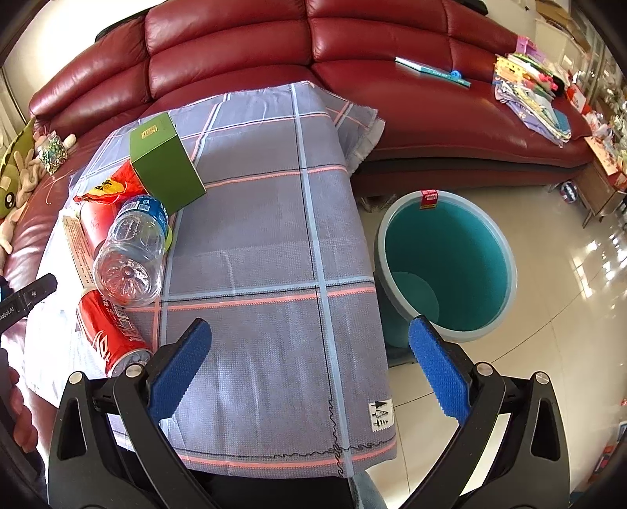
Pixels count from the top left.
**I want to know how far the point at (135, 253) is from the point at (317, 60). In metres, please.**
1.03 metres

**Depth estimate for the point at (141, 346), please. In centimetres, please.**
16 centimetres

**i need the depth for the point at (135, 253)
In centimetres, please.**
15 centimetres

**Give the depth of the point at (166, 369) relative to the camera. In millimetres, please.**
68 millimetres

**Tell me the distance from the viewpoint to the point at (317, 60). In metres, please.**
0.77 metres

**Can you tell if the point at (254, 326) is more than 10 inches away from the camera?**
No

